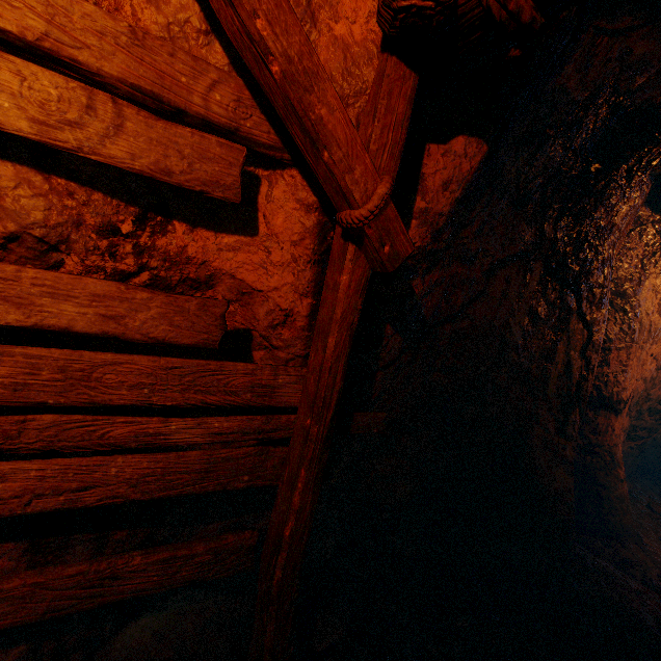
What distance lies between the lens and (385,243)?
4.89 feet

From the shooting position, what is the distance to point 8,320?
1246mm

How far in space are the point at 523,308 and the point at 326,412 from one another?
2.54m

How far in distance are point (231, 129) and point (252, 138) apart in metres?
0.10

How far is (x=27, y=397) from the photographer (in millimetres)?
1330

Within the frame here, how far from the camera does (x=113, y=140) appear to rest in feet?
4.24

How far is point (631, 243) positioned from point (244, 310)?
5.33 metres

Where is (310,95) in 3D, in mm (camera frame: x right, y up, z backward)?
(-75, 861, -1215)

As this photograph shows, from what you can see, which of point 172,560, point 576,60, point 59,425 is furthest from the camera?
point 576,60

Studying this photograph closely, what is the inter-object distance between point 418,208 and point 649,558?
5366 mm

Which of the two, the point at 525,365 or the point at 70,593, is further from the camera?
the point at 525,365

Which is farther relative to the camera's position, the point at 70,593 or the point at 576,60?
the point at 576,60

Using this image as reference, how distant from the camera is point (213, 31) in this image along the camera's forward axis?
144 cm

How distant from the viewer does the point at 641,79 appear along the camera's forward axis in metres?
2.52

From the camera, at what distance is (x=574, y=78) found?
2.33m

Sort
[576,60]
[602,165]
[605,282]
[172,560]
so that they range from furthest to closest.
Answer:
[605,282]
[602,165]
[576,60]
[172,560]

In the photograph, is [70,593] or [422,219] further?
[422,219]

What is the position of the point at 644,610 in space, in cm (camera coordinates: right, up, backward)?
(312, -278, -331)

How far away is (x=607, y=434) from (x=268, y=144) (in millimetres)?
5558

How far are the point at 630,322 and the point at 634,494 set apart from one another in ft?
12.6

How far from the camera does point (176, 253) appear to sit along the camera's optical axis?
1780 mm

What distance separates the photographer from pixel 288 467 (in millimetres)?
1829

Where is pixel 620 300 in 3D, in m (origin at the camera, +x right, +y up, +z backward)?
(3.94, 0.40, -4.51)
